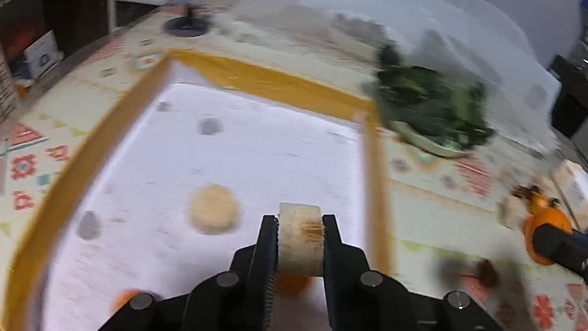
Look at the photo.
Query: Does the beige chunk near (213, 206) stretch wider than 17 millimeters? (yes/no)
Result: yes
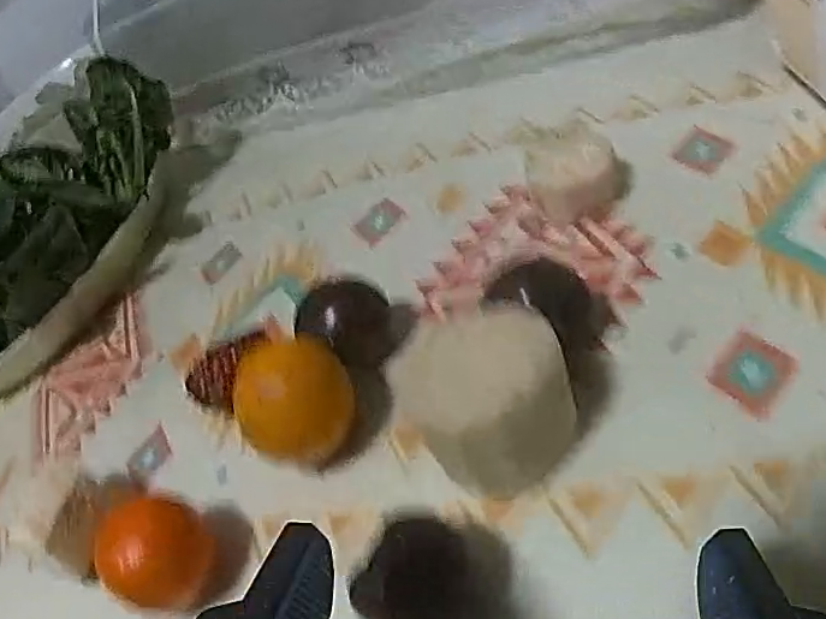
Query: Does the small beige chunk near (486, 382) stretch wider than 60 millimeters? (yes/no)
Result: no
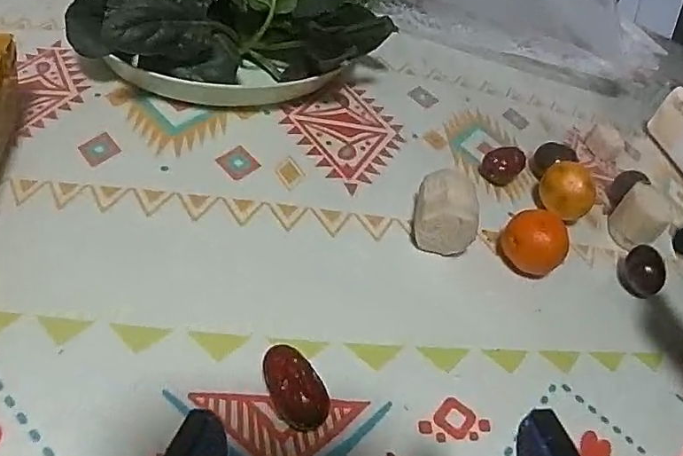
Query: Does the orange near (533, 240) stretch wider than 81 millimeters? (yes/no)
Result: no
